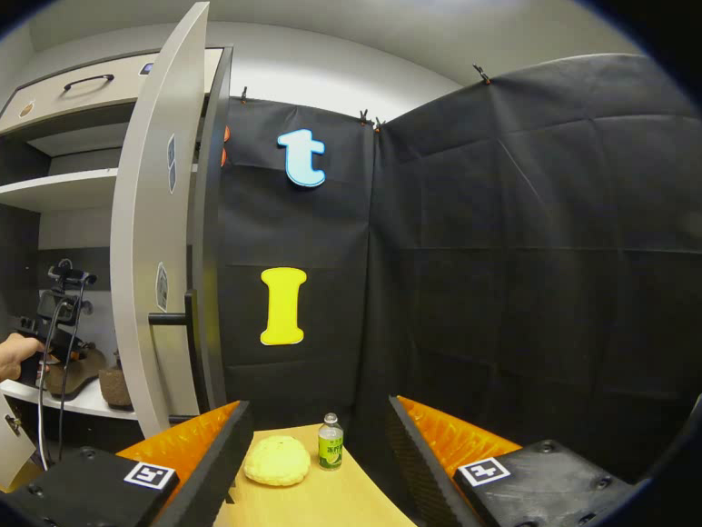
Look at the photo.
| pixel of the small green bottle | [331, 441] |
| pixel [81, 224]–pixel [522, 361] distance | 1212 mm |
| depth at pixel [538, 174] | 604 mm |
